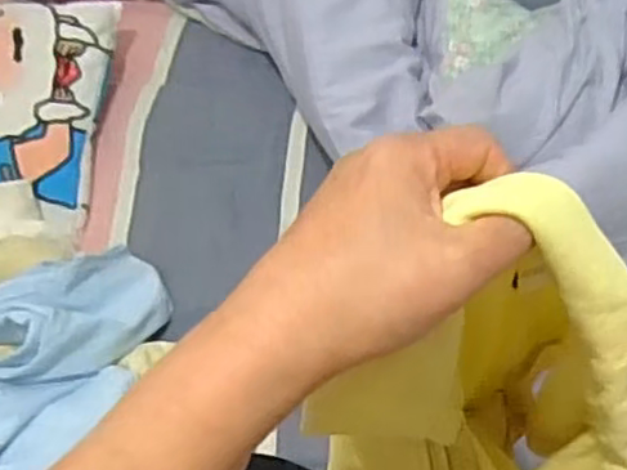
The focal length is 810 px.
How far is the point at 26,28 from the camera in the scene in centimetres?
131.7

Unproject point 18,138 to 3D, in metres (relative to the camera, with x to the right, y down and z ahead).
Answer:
(-0.376, -0.126, 1.258)

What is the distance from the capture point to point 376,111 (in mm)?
1006

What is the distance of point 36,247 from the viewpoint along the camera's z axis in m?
1.194

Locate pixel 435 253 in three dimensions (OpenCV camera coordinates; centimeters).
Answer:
(4.0, 0.6, 25.7)

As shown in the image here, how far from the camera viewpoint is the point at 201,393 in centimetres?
24.9

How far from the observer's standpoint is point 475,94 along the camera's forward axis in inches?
37.15

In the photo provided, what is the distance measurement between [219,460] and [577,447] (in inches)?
8.56

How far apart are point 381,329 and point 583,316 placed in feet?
0.284

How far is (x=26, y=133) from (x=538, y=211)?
1100 millimetres

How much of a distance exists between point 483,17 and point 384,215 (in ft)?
2.827

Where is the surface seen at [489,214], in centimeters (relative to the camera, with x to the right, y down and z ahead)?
(6.0, -0.7, 26.7)

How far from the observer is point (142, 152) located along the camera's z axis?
1.311 meters

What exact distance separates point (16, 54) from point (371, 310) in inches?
45.48

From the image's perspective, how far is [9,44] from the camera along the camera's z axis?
1308 millimetres

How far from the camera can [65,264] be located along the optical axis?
1.115 m

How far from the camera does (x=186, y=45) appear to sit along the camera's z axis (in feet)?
4.591
